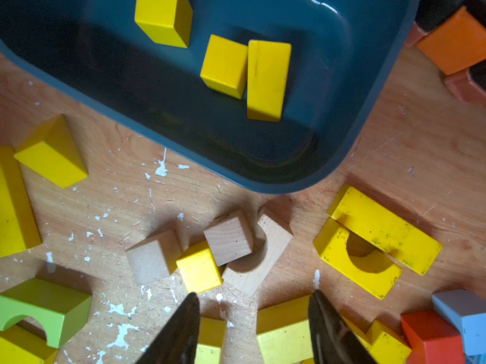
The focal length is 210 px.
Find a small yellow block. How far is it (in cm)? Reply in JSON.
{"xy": [355, 210], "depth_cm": 17.7}
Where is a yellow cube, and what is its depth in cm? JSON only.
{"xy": [225, 62], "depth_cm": 15.5}
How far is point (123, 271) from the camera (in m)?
0.20
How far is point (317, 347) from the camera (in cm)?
8.2
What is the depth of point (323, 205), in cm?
19.3
